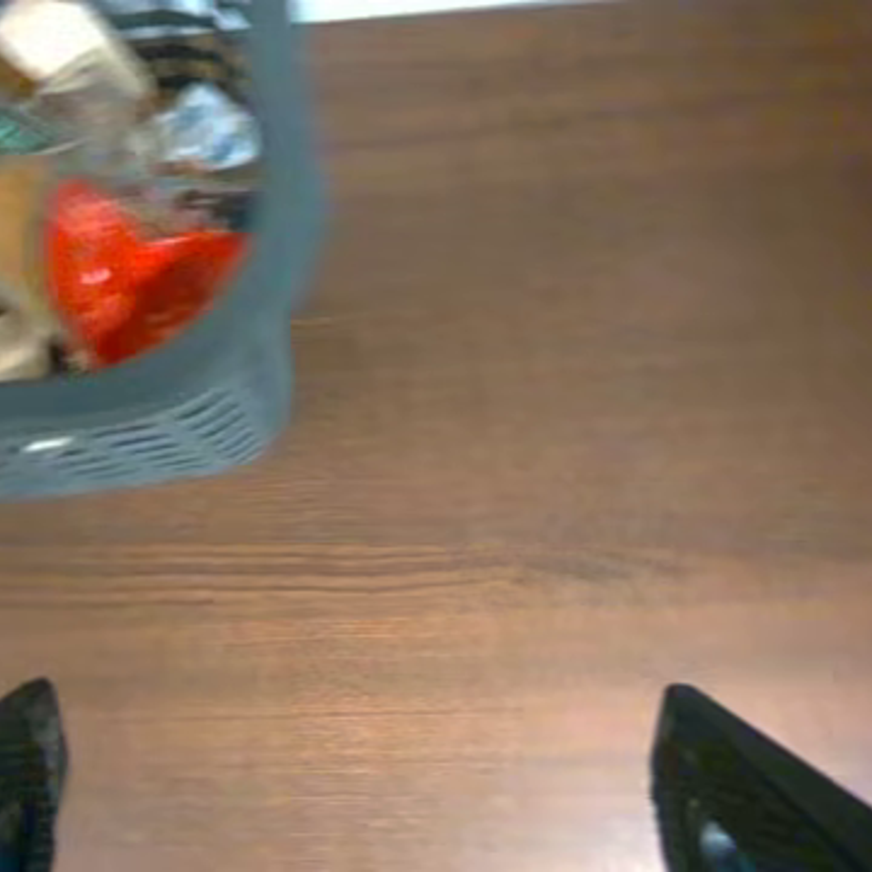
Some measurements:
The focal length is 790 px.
Question: how far the basket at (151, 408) from gripper fingers
Give it in mm.
Answer: 155

